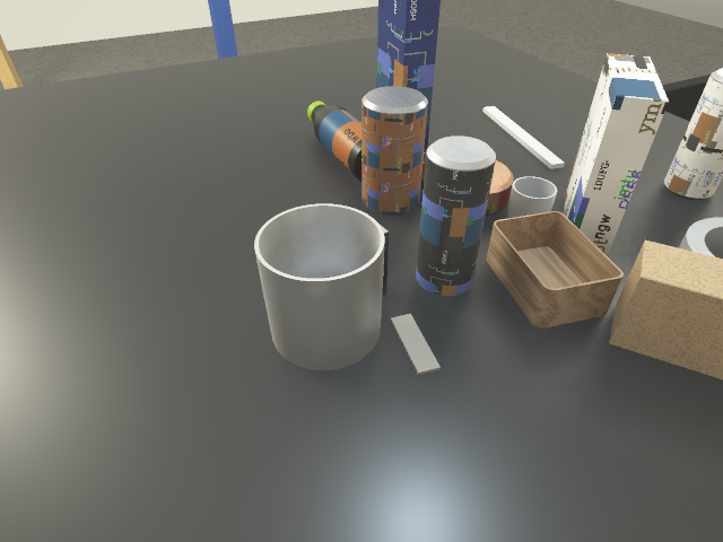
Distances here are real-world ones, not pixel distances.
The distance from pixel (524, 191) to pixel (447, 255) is 184 mm.
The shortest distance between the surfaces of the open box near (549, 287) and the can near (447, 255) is 25 mm.
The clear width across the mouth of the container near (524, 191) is 42 mm.
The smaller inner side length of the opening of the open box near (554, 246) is 68 mm.
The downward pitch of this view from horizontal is 40 deg.
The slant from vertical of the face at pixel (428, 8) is 0 deg.
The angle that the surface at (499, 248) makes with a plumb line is 0 deg.
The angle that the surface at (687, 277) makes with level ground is 0 deg.
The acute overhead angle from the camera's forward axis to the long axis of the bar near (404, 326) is 17 deg.
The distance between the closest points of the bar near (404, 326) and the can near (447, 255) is 32 mm.
